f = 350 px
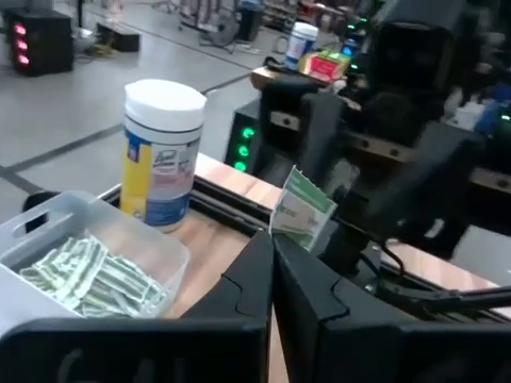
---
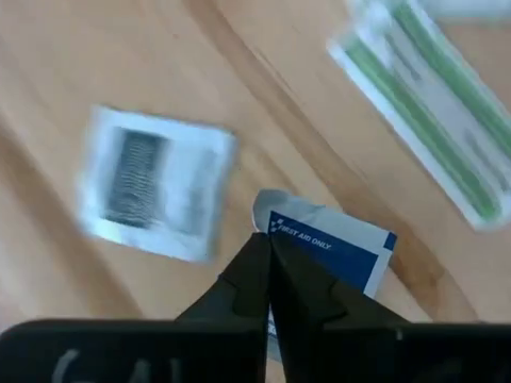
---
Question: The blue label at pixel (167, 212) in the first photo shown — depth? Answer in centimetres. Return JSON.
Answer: {"estimate_cm": 51.6}

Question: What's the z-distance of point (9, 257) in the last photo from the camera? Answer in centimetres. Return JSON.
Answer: {"estimate_cm": 13.7}

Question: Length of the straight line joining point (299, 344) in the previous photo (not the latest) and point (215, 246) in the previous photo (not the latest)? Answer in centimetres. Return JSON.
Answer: {"estimate_cm": 48.2}

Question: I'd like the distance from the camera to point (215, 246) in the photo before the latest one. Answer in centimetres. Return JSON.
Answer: {"estimate_cm": 54.7}

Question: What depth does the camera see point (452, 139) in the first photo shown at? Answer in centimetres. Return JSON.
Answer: {"estimate_cm": 18.9}

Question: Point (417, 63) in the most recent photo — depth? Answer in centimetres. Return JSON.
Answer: {"estimate_cm": 13.0}

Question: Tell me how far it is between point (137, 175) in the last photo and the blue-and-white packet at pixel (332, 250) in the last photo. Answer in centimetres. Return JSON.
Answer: {"estimate_cm": 7.9}

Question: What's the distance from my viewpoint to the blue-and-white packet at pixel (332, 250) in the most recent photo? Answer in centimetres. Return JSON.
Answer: {"estimate_cm": 12.0}

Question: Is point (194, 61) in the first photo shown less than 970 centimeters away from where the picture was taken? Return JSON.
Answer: {"estimate": true}

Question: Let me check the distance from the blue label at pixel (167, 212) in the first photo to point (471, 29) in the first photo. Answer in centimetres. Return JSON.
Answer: {"estimate_cm": 42.3}

